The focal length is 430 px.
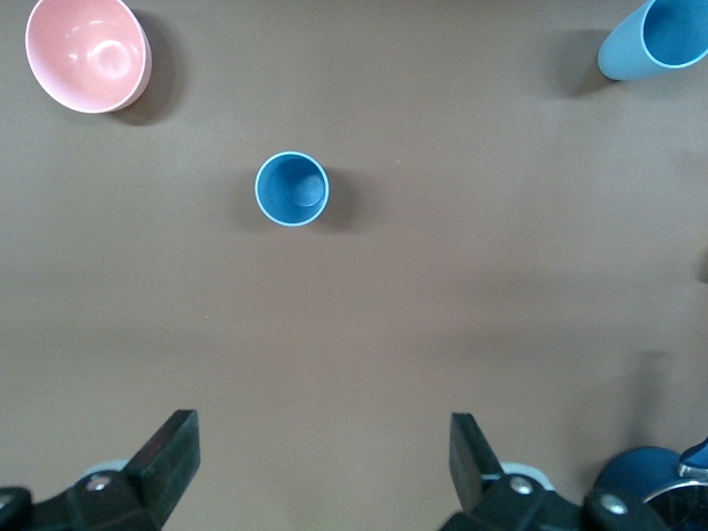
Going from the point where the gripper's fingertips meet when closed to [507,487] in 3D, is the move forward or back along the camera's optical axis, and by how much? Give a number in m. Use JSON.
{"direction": "back", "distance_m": 0.060}

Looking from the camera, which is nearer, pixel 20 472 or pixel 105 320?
pixel 105 320

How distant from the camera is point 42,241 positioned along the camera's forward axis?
58.0 centimetres

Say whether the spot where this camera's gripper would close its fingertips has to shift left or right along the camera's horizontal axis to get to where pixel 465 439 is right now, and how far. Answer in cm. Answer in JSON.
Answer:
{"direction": "right", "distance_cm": 4.3}

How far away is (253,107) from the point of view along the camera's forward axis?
54.1cm

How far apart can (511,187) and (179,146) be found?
43.4 centimetres

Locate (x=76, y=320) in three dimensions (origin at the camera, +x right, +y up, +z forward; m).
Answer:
(-0.398, -0.075, 0.603)

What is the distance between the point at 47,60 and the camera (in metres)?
0.493

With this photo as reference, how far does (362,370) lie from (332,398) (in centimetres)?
6.3

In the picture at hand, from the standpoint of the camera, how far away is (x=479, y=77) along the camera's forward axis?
20.81 inches

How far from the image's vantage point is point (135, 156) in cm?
55.6

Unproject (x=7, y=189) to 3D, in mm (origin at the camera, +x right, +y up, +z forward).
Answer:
(-468, 104, 567)

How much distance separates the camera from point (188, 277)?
23.12 inches

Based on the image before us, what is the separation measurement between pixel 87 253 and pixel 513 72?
60.9 cm

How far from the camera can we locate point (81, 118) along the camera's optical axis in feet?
1.794

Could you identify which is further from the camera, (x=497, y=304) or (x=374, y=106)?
(x=497, y=304)

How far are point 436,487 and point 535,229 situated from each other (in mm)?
412

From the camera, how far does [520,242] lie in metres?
0.569

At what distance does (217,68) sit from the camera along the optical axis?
1.744 ft

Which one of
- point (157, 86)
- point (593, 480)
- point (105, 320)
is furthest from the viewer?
point (593, 480)

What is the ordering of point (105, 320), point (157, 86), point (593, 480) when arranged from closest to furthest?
1. point (157, 86)
2. point (105, 320)
3. point (593, 480)

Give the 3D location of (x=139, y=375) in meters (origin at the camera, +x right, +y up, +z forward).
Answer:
(-0.316, -0.158, 0.619)

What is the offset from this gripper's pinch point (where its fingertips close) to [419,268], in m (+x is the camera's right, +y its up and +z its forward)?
(0.096, 0.058, 0.415)

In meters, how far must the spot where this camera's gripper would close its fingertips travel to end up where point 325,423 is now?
0.497

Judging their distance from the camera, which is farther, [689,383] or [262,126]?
[689,383]

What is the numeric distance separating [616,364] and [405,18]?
0.546 m

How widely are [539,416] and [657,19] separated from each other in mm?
523
